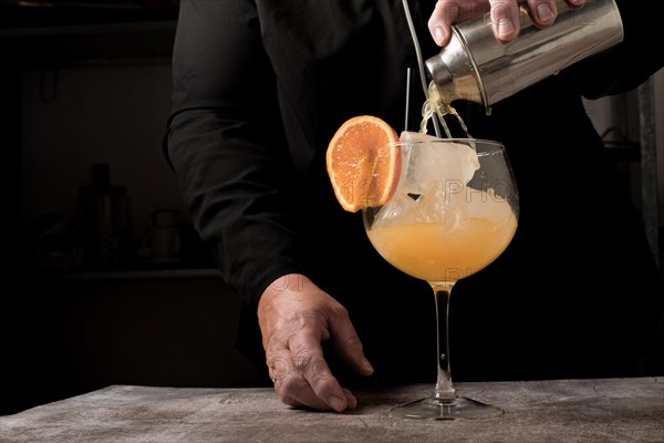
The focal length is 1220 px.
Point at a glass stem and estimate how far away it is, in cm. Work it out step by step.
Position in the image: (443, 341)
Endpoints: (442, 282), (445, 399)
Size in pixels = sqrt((445 - 442)^2 + (399 - 282)^2) = 117 px
Actual size: about 8.6 cm
Distance = focal length * actual size / size in pixels = 1220 * 8.6 / 117 = 89.7 cm
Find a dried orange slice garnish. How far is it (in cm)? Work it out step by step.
Position in the image: (363, 163)
Endpoints: (359, 209), (366, 115)
Size in pixels = sqrt((366 - 359)^2 + (209 - 115)^2) = 94 px
Actual size: about 7.4 cm
Distance = focal length * actual size / size in pixels = 1220 * 7.4 / 94 = 96.0 cm
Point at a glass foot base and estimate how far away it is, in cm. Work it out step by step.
Position in the image: (446, 409)
Endpoints: (390, 410), (501, 410)
Size in pixels = 501 - 390 = 111 px
Actual size: about 8.0 cm
Distance = focal length * actual size / size in pixels = 1220 * 8.0 / 111 = 87.9 cm
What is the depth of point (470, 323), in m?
1.206
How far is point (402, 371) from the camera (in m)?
1.208
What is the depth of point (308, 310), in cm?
97.4
